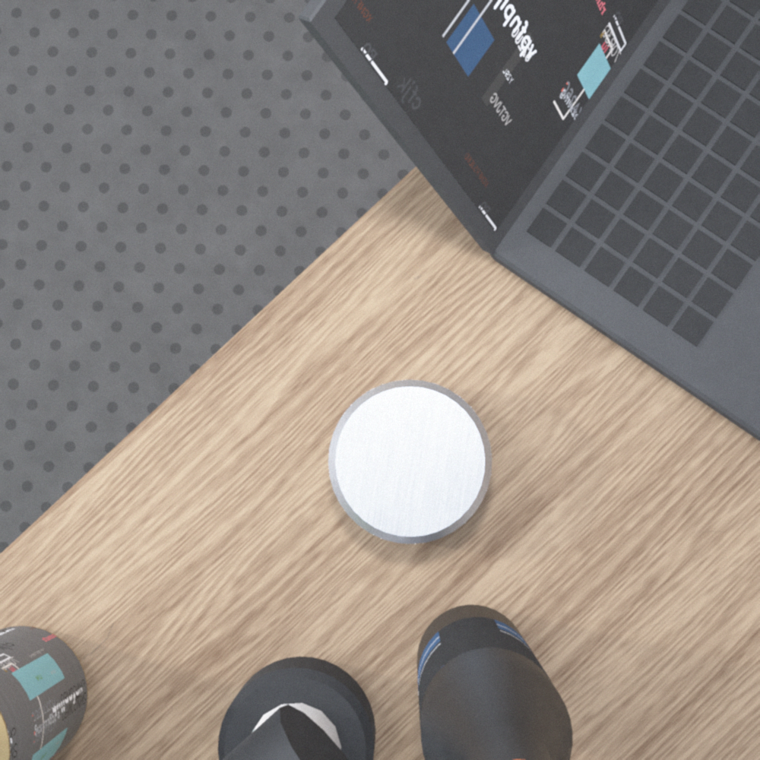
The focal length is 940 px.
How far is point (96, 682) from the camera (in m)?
0.52
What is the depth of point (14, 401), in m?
1.28
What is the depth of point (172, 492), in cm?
52.3
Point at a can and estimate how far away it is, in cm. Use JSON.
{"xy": [410, 461], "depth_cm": 48.6}
